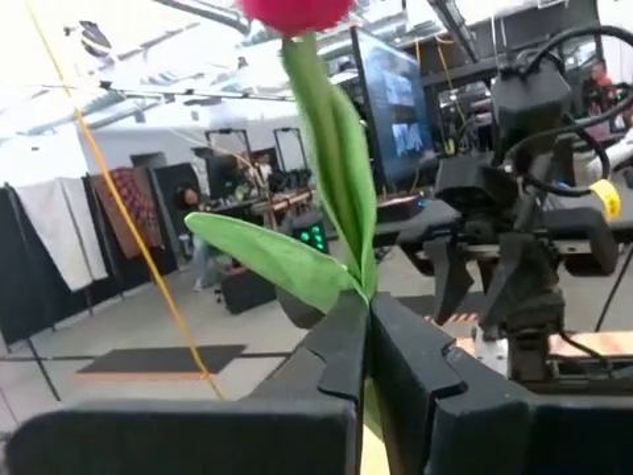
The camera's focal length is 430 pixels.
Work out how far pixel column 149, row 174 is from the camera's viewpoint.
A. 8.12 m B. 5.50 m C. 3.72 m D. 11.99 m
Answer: B
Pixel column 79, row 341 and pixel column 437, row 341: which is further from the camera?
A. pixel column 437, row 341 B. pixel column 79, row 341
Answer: B
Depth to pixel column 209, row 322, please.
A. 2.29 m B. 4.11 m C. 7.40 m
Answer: B
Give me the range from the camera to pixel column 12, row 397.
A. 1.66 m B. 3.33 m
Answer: B
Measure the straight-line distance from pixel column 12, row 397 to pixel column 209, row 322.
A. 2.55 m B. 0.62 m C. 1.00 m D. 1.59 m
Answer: D
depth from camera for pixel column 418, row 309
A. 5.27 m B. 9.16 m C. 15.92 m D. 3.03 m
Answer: D
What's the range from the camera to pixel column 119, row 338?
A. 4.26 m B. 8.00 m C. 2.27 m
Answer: A
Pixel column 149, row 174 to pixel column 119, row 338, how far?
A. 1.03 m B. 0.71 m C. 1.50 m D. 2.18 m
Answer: D
